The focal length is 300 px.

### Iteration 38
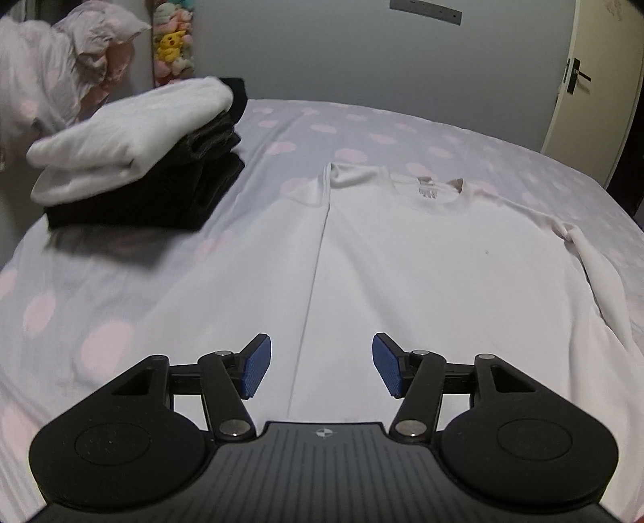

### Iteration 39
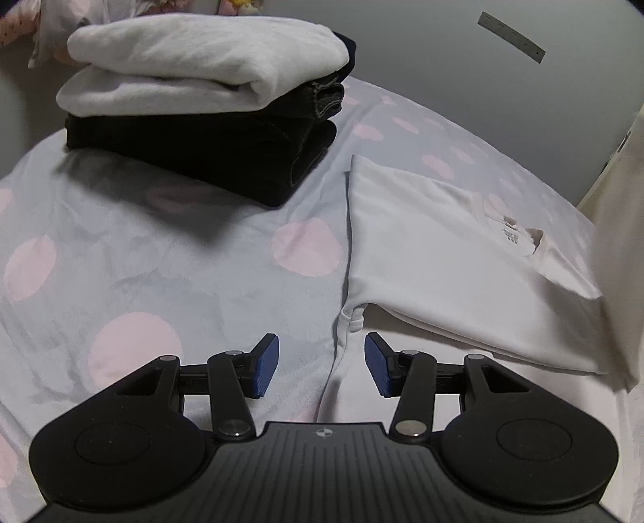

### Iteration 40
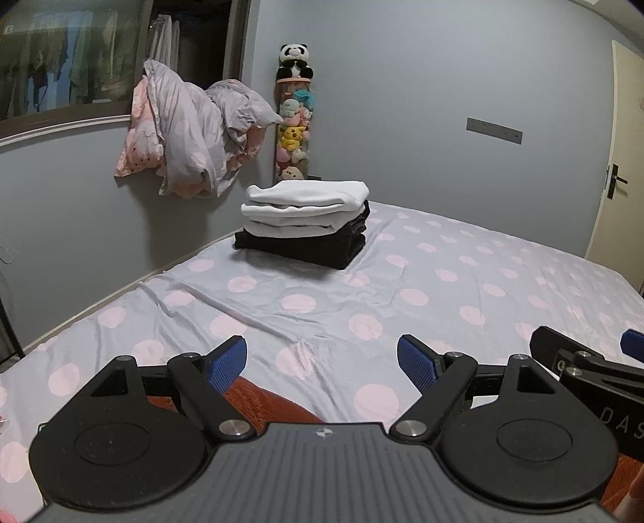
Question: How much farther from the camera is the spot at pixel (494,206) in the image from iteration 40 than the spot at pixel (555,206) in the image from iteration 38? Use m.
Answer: 1.264

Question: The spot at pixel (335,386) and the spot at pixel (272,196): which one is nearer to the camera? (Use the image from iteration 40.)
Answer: spot at pixel (335,386)

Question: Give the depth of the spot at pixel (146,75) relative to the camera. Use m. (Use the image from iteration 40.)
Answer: 1.031

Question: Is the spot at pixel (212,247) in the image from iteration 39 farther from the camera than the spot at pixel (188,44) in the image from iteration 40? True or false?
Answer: False

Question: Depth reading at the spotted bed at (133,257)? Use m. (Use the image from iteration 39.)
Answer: 0.210

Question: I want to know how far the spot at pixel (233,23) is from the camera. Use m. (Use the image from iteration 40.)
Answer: 1.538

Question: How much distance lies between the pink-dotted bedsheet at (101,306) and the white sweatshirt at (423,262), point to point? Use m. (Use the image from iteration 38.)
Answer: 0.397

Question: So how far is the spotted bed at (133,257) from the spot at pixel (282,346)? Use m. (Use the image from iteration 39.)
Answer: 0.143

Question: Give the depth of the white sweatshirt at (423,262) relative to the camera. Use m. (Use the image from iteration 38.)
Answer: 0.363

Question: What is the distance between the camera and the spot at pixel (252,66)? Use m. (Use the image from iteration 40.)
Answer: 1.657

